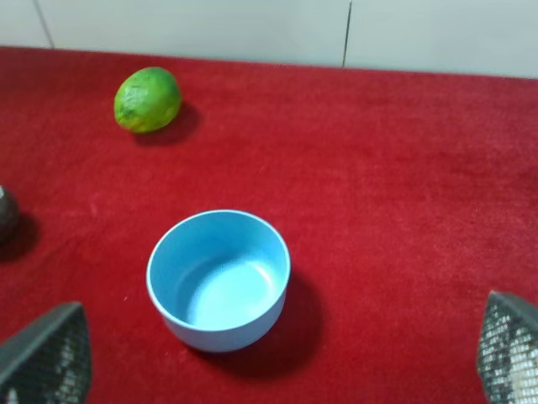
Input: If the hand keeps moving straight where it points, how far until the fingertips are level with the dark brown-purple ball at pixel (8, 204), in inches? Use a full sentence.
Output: Along the gripper's pointing direction, the dark brown-purple ball at pixel (8, 204) lies ahead of the fingertips by 14.0 in.
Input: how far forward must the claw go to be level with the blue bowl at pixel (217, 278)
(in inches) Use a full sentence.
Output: To be level with the blue bowl at pixel (217, 278), the gripper must still advance 11.9 in.
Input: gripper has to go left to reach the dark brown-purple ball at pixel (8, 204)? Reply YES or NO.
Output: YES
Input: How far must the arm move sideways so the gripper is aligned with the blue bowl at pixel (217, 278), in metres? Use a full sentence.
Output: Measured left/right from the fingertips, the blue bowl at pixel (217, 278) sits 0.042 m to the left.
